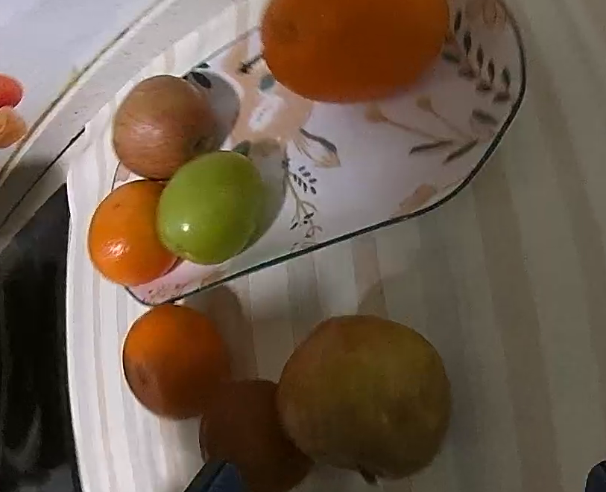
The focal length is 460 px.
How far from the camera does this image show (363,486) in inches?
7.45

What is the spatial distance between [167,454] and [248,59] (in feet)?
0.834

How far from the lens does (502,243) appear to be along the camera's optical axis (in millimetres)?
180

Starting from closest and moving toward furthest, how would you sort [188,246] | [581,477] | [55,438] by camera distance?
[581,477], [188,246], [55,438]

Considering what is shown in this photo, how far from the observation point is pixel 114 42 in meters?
0.366

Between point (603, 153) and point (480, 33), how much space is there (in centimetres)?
8.0

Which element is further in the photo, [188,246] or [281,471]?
[188,246]

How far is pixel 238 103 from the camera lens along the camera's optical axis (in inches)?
11.20

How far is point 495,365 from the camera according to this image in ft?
0.555

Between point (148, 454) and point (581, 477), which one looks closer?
point (581, 477)

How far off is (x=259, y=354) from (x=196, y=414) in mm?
47

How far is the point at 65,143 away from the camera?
46.1 cm

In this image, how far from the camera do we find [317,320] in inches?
8.76

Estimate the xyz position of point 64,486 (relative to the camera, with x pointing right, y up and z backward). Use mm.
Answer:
(-238, -202, -346)

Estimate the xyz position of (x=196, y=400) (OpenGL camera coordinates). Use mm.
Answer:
(-57, -75, -221)

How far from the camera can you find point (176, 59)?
36.4cm

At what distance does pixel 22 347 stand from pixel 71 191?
16.9 cm

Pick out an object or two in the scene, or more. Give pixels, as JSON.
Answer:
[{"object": "oval floral glass plate", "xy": [491, 131]}]
